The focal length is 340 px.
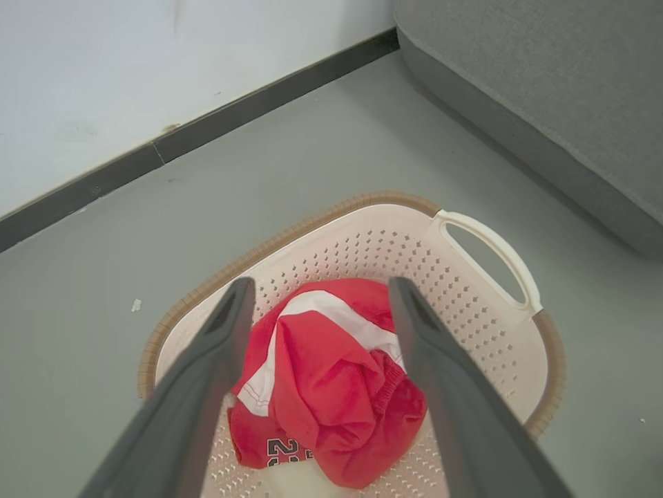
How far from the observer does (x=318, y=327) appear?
1.017 feet

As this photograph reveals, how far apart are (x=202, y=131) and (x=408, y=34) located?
345mm

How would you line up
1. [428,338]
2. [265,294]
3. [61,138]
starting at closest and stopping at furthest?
[428,338], [265,294], [61,138]

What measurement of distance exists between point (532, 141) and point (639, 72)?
0.133 m

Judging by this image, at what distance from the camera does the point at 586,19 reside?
0.303m

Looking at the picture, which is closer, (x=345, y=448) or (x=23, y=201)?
(x=345, y=448)

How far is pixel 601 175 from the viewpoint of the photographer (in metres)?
0.370

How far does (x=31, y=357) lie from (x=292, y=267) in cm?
35.0

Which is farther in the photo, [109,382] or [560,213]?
[560,213]

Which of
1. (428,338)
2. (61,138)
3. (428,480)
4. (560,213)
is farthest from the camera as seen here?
(560,213)

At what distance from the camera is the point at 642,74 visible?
0.291 meters

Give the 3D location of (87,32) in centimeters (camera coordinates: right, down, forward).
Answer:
(-26.3, -23.2, 34.4)

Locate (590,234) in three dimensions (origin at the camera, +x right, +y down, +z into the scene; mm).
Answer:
(386, -22, 496)

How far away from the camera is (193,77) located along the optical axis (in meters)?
0.458

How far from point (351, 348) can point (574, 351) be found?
30.8 centimetres

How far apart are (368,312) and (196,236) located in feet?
0.885

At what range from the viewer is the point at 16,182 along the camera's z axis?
0.417 m

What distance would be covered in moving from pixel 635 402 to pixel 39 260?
78.6 cm

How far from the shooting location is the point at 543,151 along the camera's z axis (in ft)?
1.361

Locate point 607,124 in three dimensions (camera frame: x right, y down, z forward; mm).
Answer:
(284, -128, 336)

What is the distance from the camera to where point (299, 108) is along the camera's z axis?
0.597 m

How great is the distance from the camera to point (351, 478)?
1.011ft

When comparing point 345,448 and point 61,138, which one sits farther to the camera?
point 61,138
